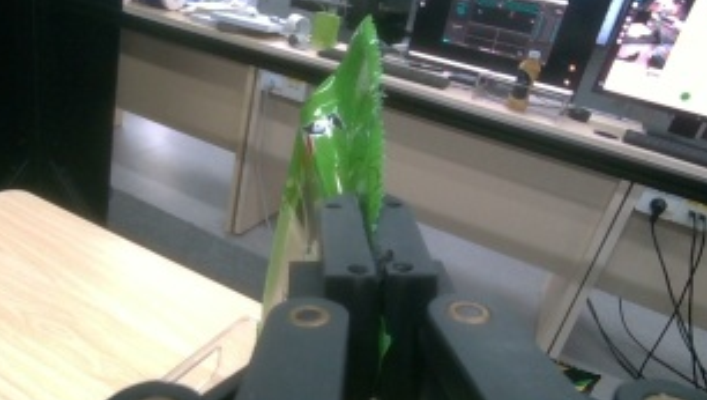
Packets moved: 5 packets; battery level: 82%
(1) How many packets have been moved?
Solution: 5 packets have been moved.
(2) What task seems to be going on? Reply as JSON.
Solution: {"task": "picking up or moving a green packet with a gripper"}
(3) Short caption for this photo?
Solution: Gripper holding a shiny packet
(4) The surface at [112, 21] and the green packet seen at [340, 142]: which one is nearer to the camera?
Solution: the green packet seen at [340, 142]
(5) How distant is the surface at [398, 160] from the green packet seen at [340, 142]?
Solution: 1.44 meters
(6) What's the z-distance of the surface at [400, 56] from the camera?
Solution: 1.85 meters
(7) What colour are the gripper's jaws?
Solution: The gripper's jaws are dark grey.
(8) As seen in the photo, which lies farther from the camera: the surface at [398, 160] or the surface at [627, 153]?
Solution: the surface at [398, 160]
